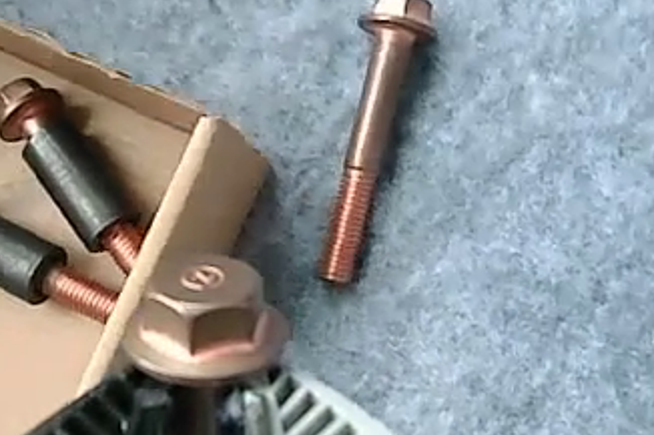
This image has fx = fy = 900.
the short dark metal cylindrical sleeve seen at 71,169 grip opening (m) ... 0.017
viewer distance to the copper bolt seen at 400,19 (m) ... 0.223
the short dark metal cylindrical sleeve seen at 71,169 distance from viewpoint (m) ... 0.243
